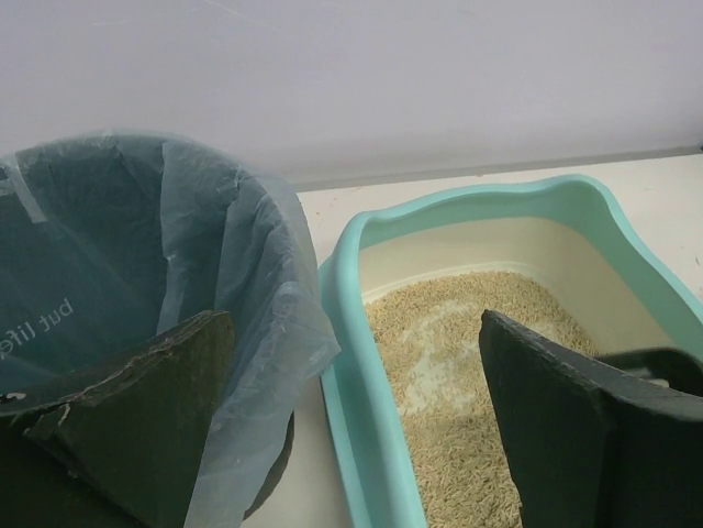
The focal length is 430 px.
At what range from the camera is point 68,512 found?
0.071 meters

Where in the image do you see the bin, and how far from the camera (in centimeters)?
(99,252), 32.1 centimeters

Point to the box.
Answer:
(348,362)

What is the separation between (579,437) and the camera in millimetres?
83

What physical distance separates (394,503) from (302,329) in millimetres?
145

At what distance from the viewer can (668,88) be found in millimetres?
630

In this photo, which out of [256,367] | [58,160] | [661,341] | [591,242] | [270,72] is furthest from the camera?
[270,72]

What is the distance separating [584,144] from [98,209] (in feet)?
2.291

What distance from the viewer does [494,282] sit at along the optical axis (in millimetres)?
534

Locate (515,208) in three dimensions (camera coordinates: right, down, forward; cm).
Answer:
(17.2, -6.3, 45.2)

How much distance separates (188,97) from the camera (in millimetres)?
525

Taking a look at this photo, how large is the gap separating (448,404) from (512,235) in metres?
0.207

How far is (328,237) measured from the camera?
58.3 cm

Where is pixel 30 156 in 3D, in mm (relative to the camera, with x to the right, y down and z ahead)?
(-203, -70, 269)

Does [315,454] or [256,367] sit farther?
[315,454]

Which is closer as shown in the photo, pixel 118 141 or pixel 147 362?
pixel 147 362

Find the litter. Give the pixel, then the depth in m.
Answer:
(461, 362), 0.474 m

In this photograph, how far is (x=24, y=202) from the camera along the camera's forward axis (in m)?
0.277

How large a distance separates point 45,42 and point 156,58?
108mm

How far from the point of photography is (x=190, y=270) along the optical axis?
31.6 centimetres
